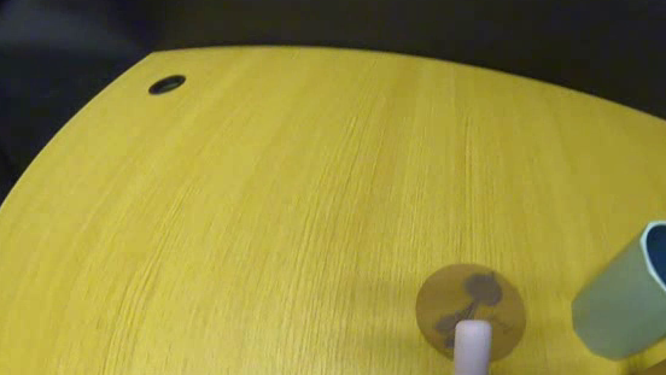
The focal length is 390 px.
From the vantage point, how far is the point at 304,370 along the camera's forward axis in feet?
0.73

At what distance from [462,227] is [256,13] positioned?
47.1cm

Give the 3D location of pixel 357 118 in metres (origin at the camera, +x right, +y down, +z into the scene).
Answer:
(0.023, -0.088, 0.434)

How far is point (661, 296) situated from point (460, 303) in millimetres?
141

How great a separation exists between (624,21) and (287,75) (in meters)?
0.49

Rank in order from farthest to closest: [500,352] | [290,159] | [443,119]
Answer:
[443,119] → [290,159] → [500,352]

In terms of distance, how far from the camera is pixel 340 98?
0.47 m

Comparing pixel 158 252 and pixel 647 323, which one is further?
pixel 158 252

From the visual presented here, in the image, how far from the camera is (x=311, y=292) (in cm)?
26.6

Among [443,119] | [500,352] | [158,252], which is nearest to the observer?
[500,352]

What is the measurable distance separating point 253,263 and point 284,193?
8.1 cm

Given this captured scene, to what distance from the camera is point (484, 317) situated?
0.790 ft

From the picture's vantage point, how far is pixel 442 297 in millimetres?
256

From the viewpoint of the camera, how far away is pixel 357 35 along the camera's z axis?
0.54 meters

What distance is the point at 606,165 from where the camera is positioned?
15.42 inches

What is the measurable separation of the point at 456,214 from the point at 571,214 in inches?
4.83

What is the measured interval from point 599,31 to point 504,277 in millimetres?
470

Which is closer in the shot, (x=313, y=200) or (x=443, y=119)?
(x=313, y=200)

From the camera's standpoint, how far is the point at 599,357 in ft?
0.68

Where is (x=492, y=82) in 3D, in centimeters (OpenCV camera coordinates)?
(21.9, -18.8, 52.7)

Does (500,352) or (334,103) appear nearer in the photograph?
(500,352)

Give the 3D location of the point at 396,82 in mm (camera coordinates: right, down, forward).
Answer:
(74, -162, 506)

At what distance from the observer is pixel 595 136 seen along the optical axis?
0.44 meters
